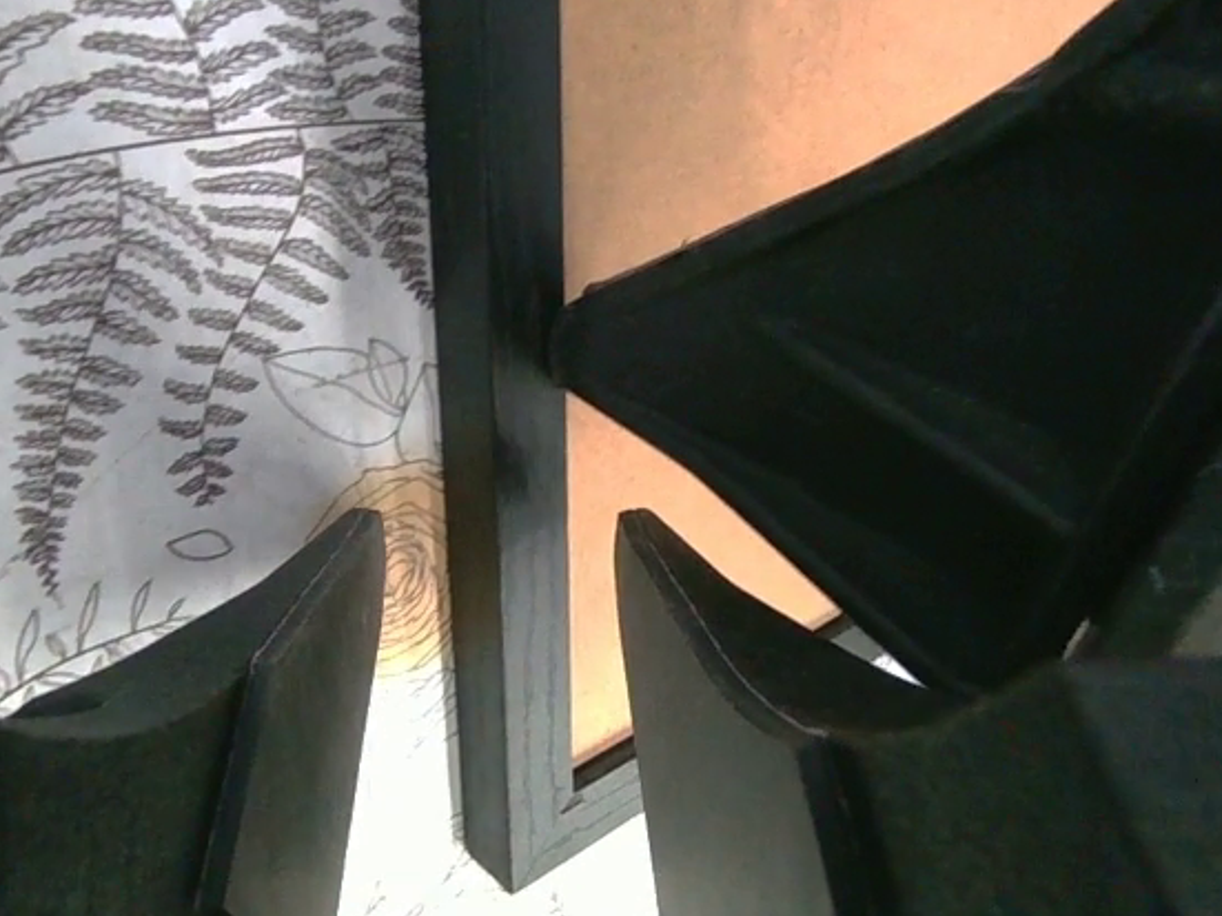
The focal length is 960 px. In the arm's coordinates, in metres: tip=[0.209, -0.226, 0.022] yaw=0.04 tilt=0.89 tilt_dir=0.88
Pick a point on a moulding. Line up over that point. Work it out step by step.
Moulding: pixel (491, 189)
Where the gripper would land: (489, 513)
Offset right in the picture ≈ -0.001 m
Offset up in the picture ≈ 0.050 m
Picture right, in the arm's axes = (cos(yaw), sin(yaw)) = (cos(0.04), sin(0.04)) = (0.999, 0.040)
Picture up, in the arm's axes = (-sin(yaw), cos(yaw)) = (-0.040, 0.999)
Move = offset right * picture right + offset up * picture up = -0.001 * (0.999, 0.040) + 0.050 * (-0.040, 0.999) = (-0.003, 0.050) m
New position = tip + move = (0.209, -0.226) + (-0.003, 0.050) = (0.206, -0.176) m
Length of the move = sqrt((-0.003)^2 + 0.050^2) = 0.050 m
Lined up before the move (within 0.02 m)? 0.050 >= 0.02, so no
